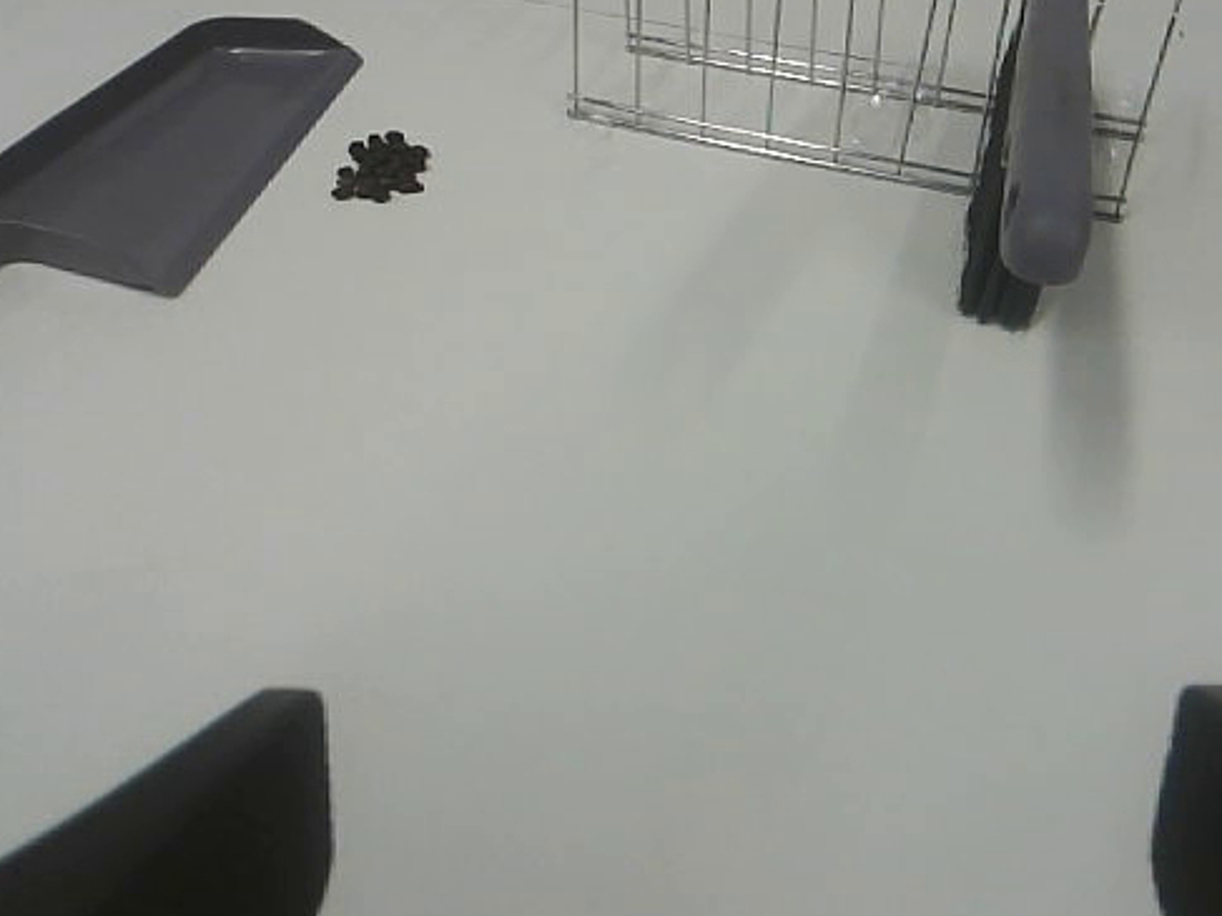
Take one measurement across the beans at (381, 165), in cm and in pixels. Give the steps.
True span ~ 4.0 cm
Edge pixels: (344, 163), (427, 169)
Span in the image = sqrt((427 - 344)**2 + (169 - 163)**2) = 83 px
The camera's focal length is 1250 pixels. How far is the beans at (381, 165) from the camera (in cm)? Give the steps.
Depth = focal length * true span / span in the image = 1250 * 4.0 / 83 = 60.2 cm
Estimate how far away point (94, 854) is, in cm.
8.5
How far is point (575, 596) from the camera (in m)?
0.449
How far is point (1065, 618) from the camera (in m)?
0.453
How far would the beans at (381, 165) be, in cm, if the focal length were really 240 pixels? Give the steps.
Depth = focal length * true span / span in the image = 240 * 4.0 / 83 = 11.6 cm
